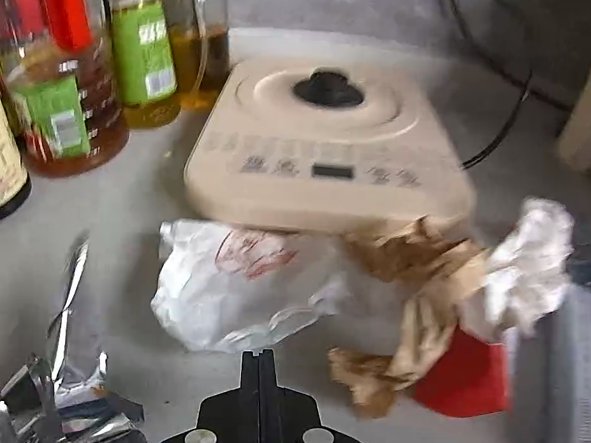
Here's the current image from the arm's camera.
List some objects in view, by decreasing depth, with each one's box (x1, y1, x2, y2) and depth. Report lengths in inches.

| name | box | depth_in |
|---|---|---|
| beige induction cooker | [185, 58, 475, 233] | 9.2 |
| white plastic bag | [151, 219, 353, 353] | 7.0 |
| crumpled white tissue | [460, 198, 574, 344] | 6.2 |
| red paper piece | [413, 327, 509, 418] | 5.2 |
| crumpled brown paper | [328, 219, 486, 417] | 4.9 |

